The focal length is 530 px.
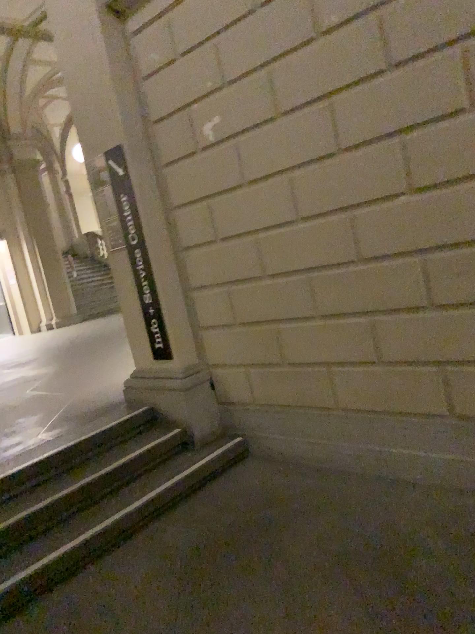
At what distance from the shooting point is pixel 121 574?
2496 millimetres

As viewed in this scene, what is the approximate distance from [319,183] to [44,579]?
2.41 m

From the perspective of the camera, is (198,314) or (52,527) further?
(198,314)

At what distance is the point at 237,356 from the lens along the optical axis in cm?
349

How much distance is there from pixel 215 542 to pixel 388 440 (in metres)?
1.07

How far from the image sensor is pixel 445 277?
244 centimetres

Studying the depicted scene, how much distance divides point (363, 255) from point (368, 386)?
72cm

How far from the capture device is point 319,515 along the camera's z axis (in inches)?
104

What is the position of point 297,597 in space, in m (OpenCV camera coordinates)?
(0.24, 1.14, 2.09)

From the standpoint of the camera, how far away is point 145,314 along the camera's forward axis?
381 cm

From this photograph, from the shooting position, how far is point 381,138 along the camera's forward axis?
248 centimetres

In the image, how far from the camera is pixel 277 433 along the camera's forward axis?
342cm

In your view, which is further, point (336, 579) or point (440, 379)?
point (440, 379)

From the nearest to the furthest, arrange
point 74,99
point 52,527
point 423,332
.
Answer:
point 423,332
point 52,527
point 74,99

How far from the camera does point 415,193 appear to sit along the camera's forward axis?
2438 mm

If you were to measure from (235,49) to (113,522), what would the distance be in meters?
2.67

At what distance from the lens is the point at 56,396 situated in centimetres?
460

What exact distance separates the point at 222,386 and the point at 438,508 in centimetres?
161

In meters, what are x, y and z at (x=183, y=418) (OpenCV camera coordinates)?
(-0.37, 0.76, 3.67)

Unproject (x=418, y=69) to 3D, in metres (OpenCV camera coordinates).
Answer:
(0.80, -1.06, 2.31)

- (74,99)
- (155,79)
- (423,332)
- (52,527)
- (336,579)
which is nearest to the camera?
(336,579)

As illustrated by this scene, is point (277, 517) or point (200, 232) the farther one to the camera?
point (200, 232)

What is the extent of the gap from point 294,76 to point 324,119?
285 mm
